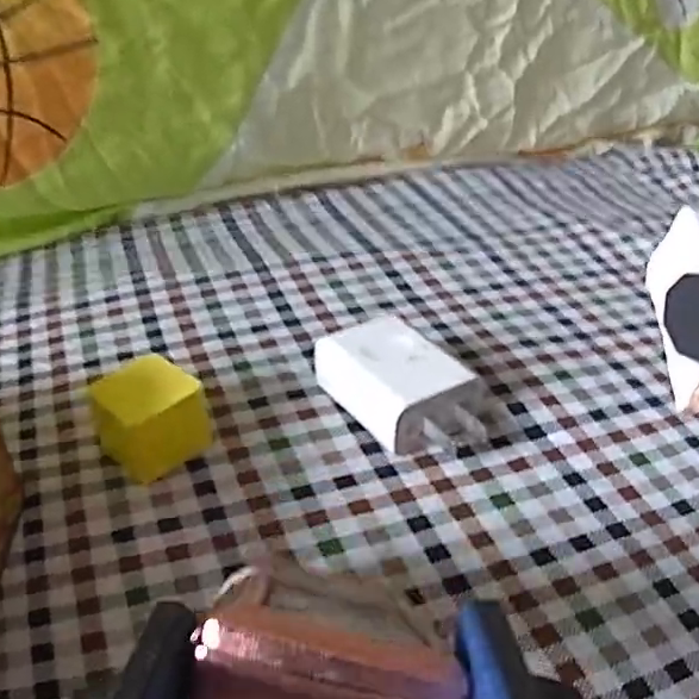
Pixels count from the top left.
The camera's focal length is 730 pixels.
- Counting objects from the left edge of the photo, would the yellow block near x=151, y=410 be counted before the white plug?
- Yes.
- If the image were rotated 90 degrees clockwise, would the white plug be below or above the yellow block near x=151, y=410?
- Below.
